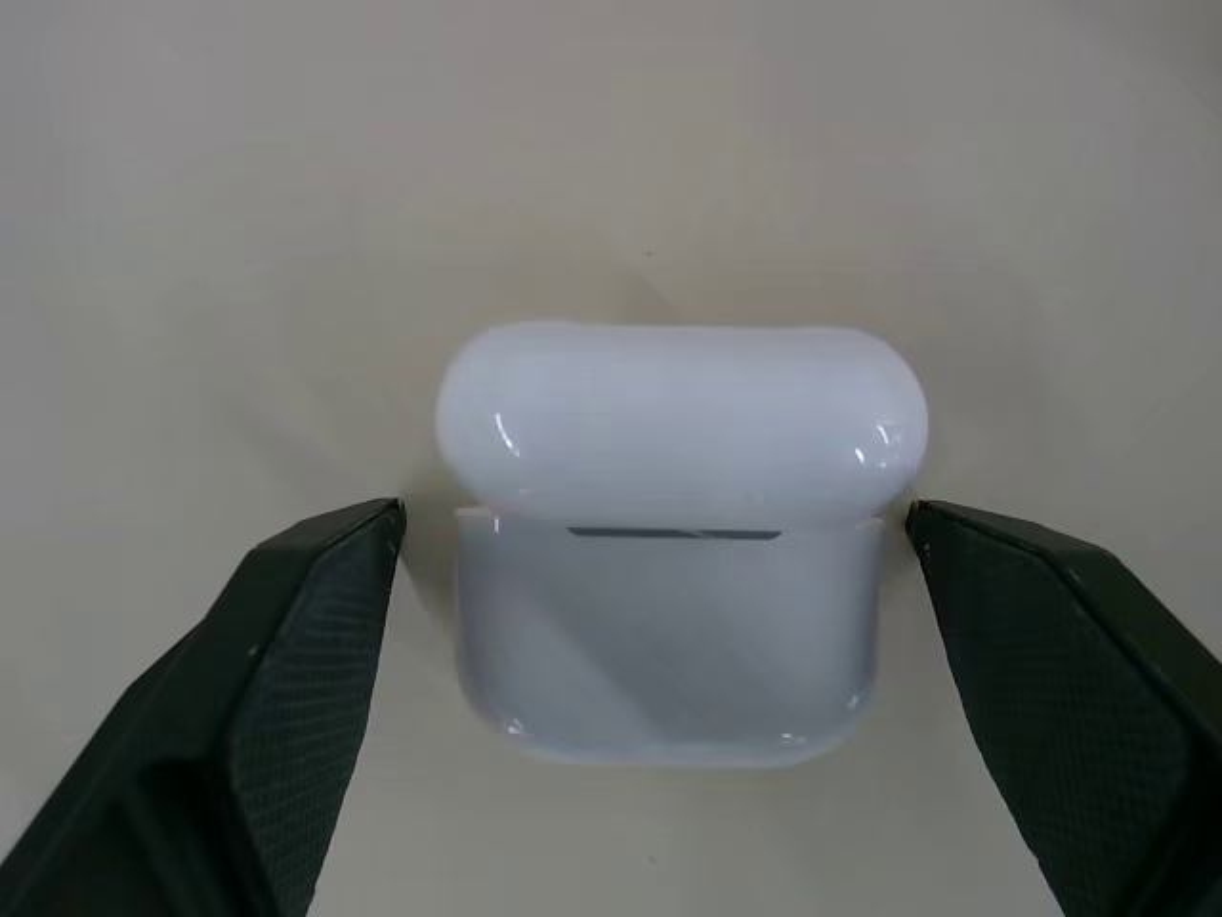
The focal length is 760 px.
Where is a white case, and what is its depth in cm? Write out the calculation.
Pixel: (674, 543)
Edge pixels: (676, 762), (683, 326)
Apparent span = √((683 - 676)² + (762 - 326)²) = 436 px
Physical span ≈ 5.1 cm
Distance from the camera = focal length × physical span / apparent span = 760 × 5.1 / 436 = 8.9 cm
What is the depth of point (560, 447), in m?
0.07
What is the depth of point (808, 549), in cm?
8.7
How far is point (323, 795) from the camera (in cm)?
7.1
